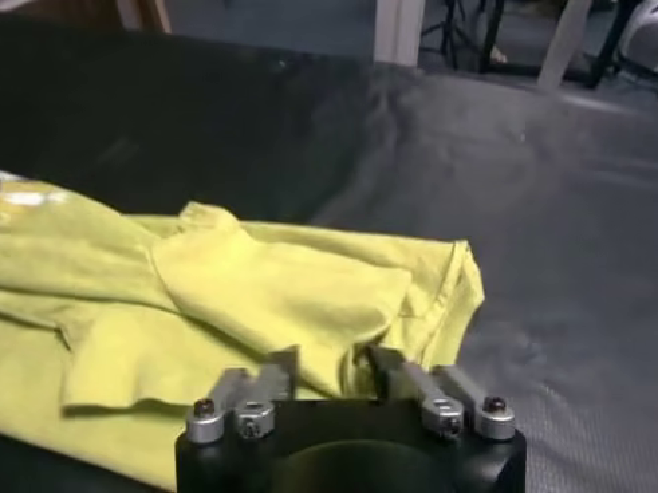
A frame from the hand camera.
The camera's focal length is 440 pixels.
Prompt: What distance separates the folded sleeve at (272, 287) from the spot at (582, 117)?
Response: roughly 0.378 meters

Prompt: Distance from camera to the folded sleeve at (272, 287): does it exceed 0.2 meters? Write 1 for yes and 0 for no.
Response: 1

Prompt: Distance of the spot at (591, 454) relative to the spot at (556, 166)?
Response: roughly 0.256 meters

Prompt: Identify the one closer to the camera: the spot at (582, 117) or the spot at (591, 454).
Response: the spot at (591, 454)

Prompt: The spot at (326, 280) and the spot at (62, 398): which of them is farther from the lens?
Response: the spot at (326, 280)

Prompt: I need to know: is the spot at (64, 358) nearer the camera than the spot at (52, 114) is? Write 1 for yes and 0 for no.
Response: 1

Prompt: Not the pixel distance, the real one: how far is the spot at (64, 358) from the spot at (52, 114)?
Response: roughly 0.320 meters

